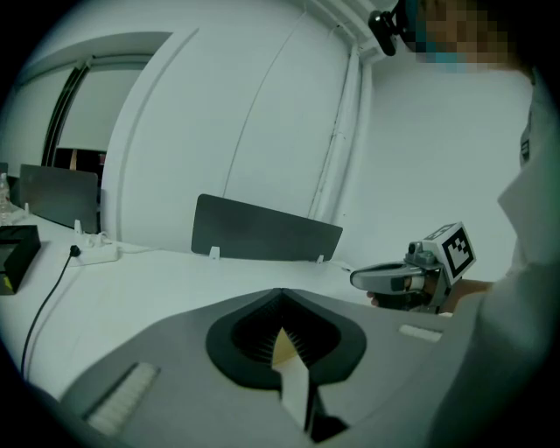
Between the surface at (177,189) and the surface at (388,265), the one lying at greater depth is the surface at (177,189).
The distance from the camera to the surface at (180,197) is 47.3 centimeters.
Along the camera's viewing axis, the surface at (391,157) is 70.7 centimeters out.
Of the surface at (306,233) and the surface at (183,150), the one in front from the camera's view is the surface at (183,150).
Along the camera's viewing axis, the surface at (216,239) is 48.5 centimeters out.
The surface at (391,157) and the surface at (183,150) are 122.1 centimeters apart.
